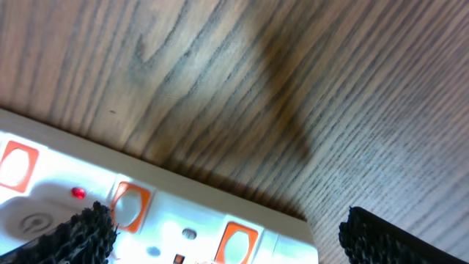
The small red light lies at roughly 10.9 cm from the camera.
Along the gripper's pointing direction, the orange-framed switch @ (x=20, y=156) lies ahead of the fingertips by 2.2 cm.
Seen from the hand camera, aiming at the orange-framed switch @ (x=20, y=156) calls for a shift up.
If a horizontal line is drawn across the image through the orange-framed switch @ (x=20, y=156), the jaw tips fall below it.
